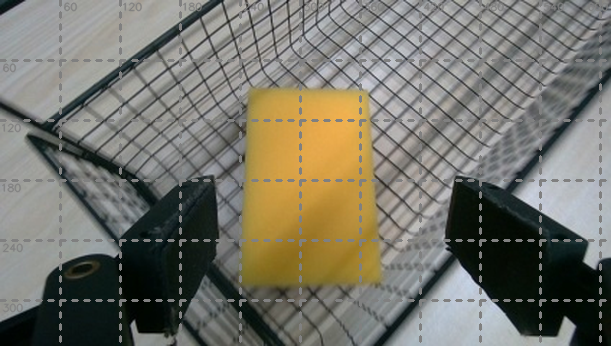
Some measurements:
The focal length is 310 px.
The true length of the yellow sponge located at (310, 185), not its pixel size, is 9.9 cm.
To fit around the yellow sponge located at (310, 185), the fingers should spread 6.5 cm.
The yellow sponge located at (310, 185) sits 15.6 cm from the camera.
